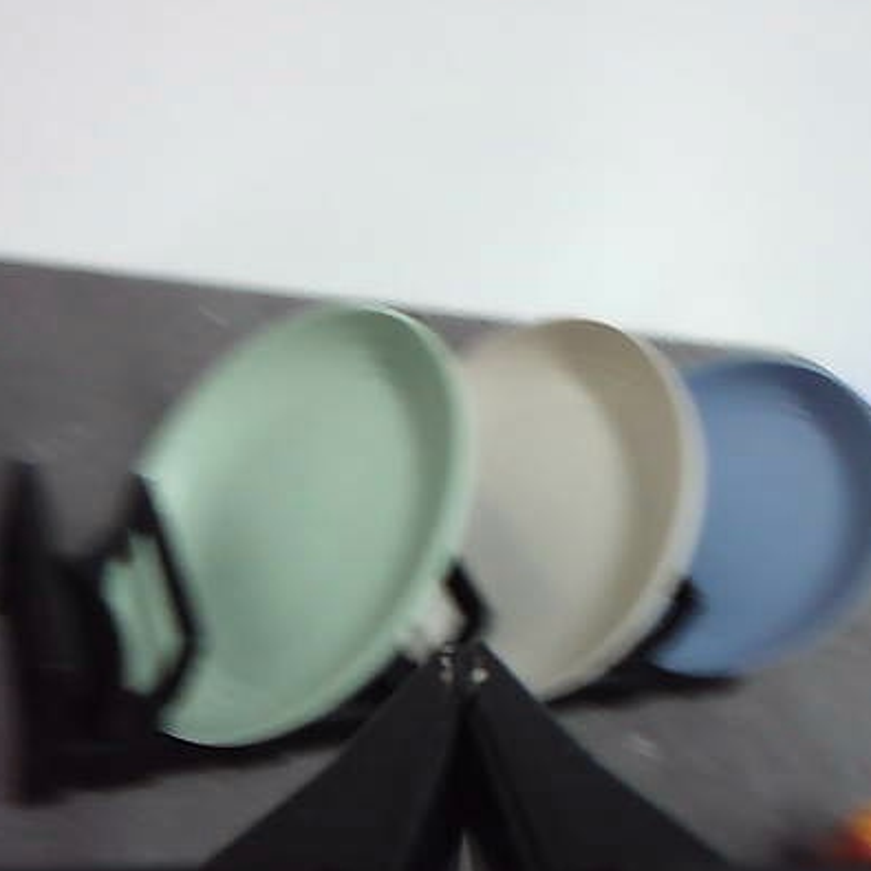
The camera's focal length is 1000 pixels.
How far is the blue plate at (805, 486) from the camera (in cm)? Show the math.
True span ≈ 17.5 cm
Edges: (766, 665), (800, 362)
Apparent span = √((800 − 766)² + (665 − 362)²) = 305 px
Depth = focal length × true span ÷ apparent span = 1000 × 17.5 ÷ 305 = 57.4 cm
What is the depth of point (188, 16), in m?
0.66
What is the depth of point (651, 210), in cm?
95.7
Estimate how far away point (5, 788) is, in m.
0.40
